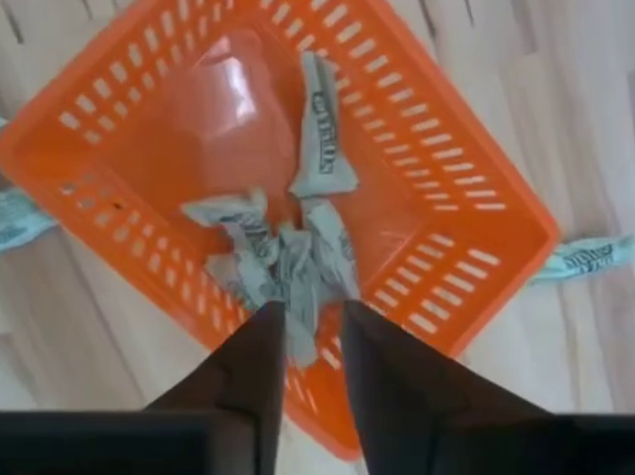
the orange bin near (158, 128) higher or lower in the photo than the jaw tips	higher
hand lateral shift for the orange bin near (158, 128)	0.054 metres left
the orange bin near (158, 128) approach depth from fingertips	0.090 metres
